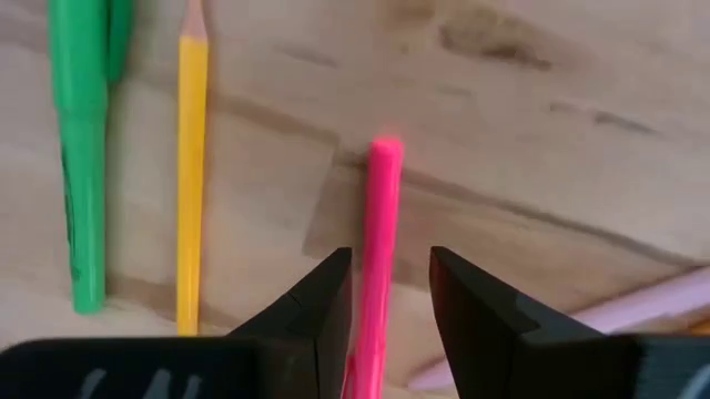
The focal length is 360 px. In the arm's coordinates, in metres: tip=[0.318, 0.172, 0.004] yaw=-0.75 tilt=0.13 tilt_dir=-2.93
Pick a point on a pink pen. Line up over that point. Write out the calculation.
Pink pen: pixel (383, 223)
Where the gripper would land: (396, 247)
Error right in the image: about -0.005 m
Error up in the image: about 0.009 m
Image right, in the arm's axes = (cos(yaw), sin(yaw)) = (cos(-0.75), sin(-0.75)) = (0.732, -0.682)
Image up, in the arm's axes = (-sin(yaw), cos(yaw)) = (0.682, 0.732)
Move = error right * image right + error up * image up = -0.005 * (0.732, -0.682) + 0.009 * (0.682, 0.732) = (0.002, 0.010) m
Target = tip + move = (0.318, 0.172) + (0.002, 0.010) = (0.320, 0.182) m
Distance to move = sqrt(0.002^2 + 0.010^2) = 0.010 m
Lined up to begin with (within 0.02 m)? 0.010 < 0.02, so yes
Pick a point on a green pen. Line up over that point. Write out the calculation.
Green pen: pixel (78, 145)
Where the gripper would land: (396, 247)
Error right in the image: about -0.089 m
Error up in the image: about 0.035 m
Image right, in the arm's axes = (cos(yaw), sin(yaw)) = (cos(-0.75), sin(-0.75)) = (0.732, -0.682)
Image up, in the arm's axes = (-sin(yaw), cos(yaw)) = (0.682, 0.732)
Move = error right * image right + error up * image up = -0.089 * (0.732, -0.682) + 0.035 * (0.682, 0.732) = (-0.041, 0.086) m
Target = tip + move = (0.318, 0.172) + (-0.041, 0.086) = (0.277, 0.258) m
Distance to move = sqrt((-0.041)^2 + 0.086^2) = 0.095 m
Lined up to begin with (within 0.02 m)? 0.095 >= 0.02, so no
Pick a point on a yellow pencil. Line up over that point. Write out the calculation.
Yellow pencil: pixel (191, 166)
Where the gripper would land: (396, 247)
Error right in the image: about -0.061 m
Error up in the image: about 0.027 m
Image right, in the arm's axes = (cos(yaw), sin(yaw)) = (cos(-0.75), sin(-0.75)) = (0.732, -0.682)
Image up, in the arm's axes = (-sin(yaw), cos(yaw)) = (0.682, 0.732)
Move = error right * image right + error up * image up = -0.061 * (0.732, -0.682) + 0.027 * (0.682, 0.732) = (-0.026, 0.061) m
Target = tip + move = (0.318, 0.172) + (-0.026, 0.061) = (0.292, 0.233) m
Distance to move = sqrt((-0.026)^2 + 0.061^2) = 0.066 m
Lined up to begin with (within 0.02 m)? 0.066 >= 0.02, so no
